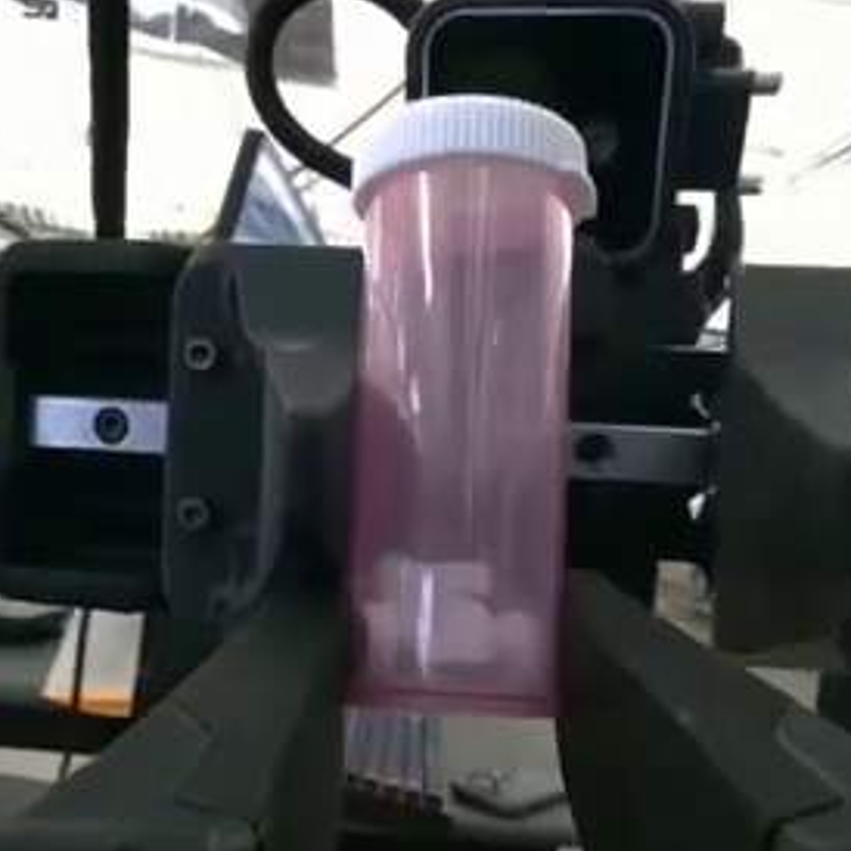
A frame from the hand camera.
The pink bottle at (476, 194) — how wide is it in reality? In cm, please. Return JSON. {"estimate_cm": 2.1}
What's the end-to-end length of the pink bottle at (476, 194)? In cm, please. Return JSON. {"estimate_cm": 6.2}
